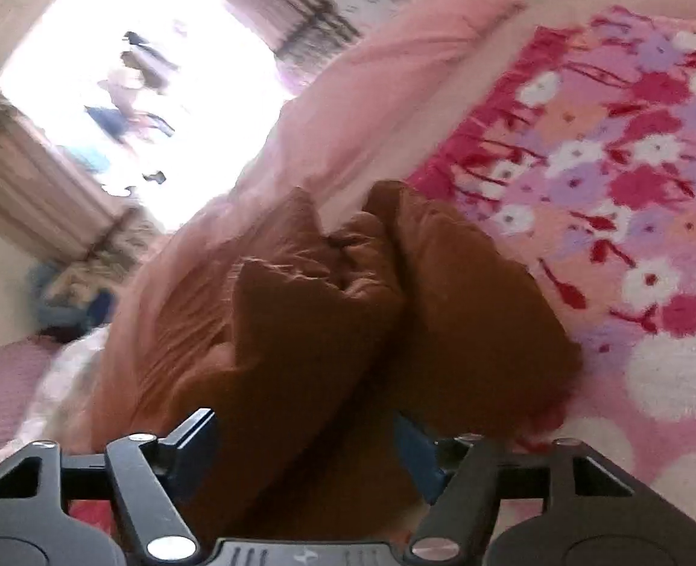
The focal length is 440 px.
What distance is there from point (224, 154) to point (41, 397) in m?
1.958

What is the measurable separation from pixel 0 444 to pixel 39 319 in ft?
3.515

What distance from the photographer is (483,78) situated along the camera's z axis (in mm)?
580

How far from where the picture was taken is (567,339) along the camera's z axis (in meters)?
0.188

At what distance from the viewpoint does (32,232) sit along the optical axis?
2132mm

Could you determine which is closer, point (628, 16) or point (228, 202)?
point (628, 16)

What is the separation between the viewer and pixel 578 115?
319mm

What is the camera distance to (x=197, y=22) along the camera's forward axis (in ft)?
7.819

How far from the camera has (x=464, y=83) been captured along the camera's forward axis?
0.621m

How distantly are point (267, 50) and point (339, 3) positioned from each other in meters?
0.526

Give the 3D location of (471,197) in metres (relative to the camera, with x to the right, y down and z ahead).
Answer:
(0.102, -0.070, 0.363)

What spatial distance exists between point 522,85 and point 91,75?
290.0 cm

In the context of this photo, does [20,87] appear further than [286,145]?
Yes

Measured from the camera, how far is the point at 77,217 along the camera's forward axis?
6.829 feet

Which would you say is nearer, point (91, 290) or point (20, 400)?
point (20, 400)

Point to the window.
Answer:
(139,87)

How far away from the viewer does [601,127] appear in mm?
290

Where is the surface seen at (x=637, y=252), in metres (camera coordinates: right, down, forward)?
(0.152, -0.018, 0.205)
